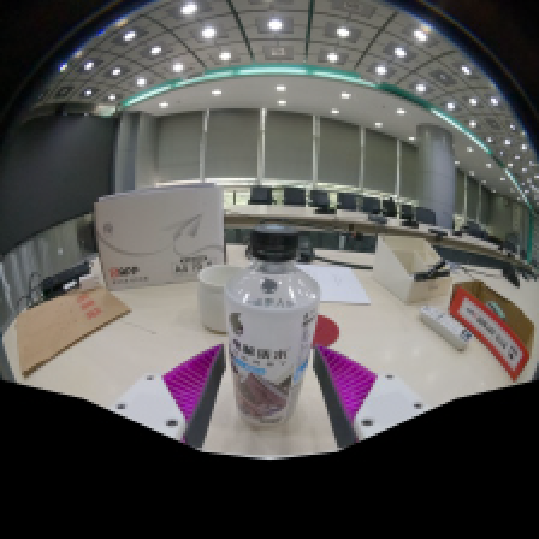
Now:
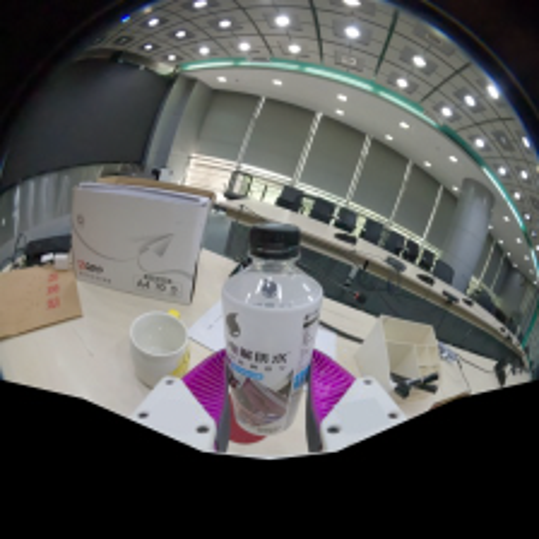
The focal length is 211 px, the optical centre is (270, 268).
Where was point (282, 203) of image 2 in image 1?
[254, 201]
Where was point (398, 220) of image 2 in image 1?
[367, 185]
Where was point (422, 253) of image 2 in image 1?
[400, 209]
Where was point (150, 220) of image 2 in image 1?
[179, 208]
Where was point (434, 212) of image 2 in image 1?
[399, 167]
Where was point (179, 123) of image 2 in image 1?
[136, 159]
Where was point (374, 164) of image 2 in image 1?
[328, 141]
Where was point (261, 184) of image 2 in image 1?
[229, 191]
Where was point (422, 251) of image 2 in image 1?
[399, 207]
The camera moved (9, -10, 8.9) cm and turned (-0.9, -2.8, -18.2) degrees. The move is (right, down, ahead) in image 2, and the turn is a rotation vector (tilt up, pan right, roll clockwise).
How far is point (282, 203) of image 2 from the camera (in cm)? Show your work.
In image 1: (254, 201)
Lens distortion: small
With the camera's turn undone = (254, 201) rotated by (0.9, 2.8, 18.2) degrees = (286, 197)
Disparity in y = 197 - 203 = -6 px, too small to triangulate
Depth ≈ 440.9 cm
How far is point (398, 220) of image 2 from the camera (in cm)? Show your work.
In image 1: (367, 185)
Lens distortion: too large to triangulate
Depth ≈ 475.3 cm
